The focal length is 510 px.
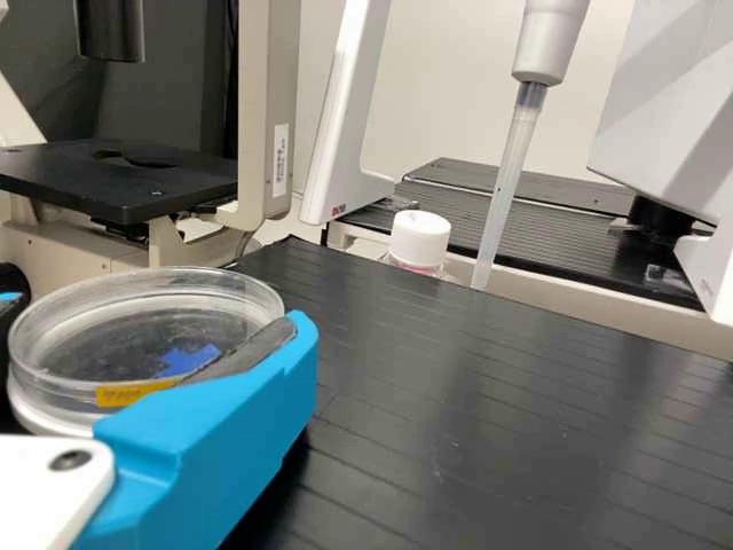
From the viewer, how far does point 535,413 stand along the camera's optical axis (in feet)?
0.66

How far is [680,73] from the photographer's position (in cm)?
43.2

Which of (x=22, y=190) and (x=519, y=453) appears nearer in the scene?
(x=519, y=453)

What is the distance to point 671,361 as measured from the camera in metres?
0.26

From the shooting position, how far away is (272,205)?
0.38 m

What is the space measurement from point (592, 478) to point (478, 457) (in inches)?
1.48

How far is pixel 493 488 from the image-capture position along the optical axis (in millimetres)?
161

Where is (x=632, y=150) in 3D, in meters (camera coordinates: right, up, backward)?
(0.253, 0.117, -0.492)

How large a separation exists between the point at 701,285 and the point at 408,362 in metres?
0.23

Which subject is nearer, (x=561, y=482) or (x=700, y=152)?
(x=561, y=482)

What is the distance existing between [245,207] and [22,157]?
19.4cm

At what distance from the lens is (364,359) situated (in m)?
0.22

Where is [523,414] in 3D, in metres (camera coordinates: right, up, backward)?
(0.061, -0.054, -0.200)

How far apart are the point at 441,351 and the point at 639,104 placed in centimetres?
39.8

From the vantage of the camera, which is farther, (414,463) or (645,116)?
(645,116)

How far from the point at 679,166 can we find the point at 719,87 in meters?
0.06

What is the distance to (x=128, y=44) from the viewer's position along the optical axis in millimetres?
395

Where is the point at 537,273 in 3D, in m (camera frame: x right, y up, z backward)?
(0.129, 0.001, -0.390)

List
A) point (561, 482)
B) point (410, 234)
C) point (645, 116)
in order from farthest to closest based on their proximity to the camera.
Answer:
point (645, 116) > point (410, 234) > point (561, 482)

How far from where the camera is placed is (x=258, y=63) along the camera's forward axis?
0.34m

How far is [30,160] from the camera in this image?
0.40 meters

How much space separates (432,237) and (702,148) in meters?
0.22

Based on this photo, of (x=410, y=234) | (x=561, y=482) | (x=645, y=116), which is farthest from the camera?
(x=645, y=116)
